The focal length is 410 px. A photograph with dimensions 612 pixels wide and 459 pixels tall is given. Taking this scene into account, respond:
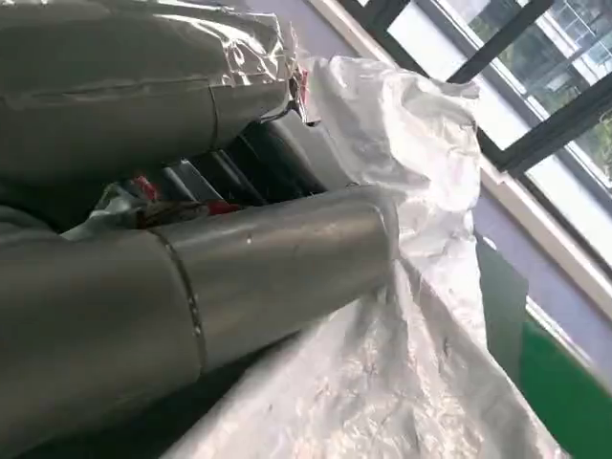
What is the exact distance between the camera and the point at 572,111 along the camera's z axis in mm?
2123

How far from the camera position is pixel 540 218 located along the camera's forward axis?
90.89 inches

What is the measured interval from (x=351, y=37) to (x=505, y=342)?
2.174 m

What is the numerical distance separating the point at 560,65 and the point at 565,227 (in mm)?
972

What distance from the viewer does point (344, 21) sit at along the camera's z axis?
2.299 meters

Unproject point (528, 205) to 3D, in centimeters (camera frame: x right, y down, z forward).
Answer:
(132.5, -14.5, 232.0)

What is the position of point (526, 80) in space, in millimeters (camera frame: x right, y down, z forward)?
(1269, -858, 2238)

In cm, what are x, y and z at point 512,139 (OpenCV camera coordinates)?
(126.7, -55.6, 240.4)

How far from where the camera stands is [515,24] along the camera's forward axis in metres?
2.114

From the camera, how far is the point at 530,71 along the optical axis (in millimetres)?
2205

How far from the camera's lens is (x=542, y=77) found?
7.185 feet

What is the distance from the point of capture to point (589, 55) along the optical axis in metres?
2.019

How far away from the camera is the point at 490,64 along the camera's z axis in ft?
7.499

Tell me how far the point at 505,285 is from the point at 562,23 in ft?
6.960

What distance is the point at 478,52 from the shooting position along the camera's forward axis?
2.264 meters

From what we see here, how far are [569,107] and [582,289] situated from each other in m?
1.097
